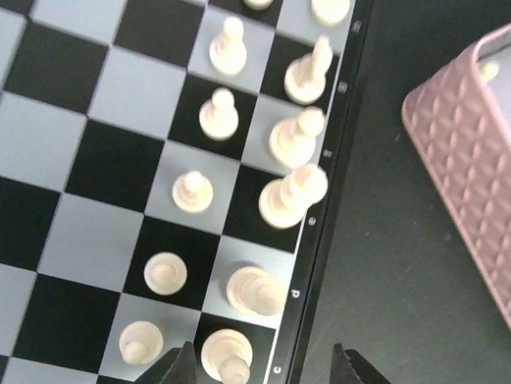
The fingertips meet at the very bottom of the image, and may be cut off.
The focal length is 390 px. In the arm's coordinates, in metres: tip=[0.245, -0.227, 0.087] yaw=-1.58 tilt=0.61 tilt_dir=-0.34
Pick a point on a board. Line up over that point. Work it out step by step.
Board: pixel (76, 95)
Where the gripper would land: (236, 342)
Gap right in the image ≈ -0.064 m
Gap up in the image ≈ 0.094 m
Image right, in the arm's axes = (cos(yaw), sin(yaw)) = (cos(-1.58), sin(-1.58)) = (-0.009, -1.000)
Image up, in the arm's axes = (-sin(yaw), cos(yaw)) = (1.000, -0.009)
Move = gap right * image right + gap up * image up = -0.064 * (-0.009, -1.000) + 0.094 * (1.000, -0.009) = (0.095, 0.063) m
New position = tip + move = (0.245, -0.227) + (0.095, 0.063) = (0.340, -0.164) m
Length of the move = sqrt(0.095^2 + 0.063^2) = 0.114 m
Lined up before moving (within 0.02 m)? 0.114 >= 0.02, so no
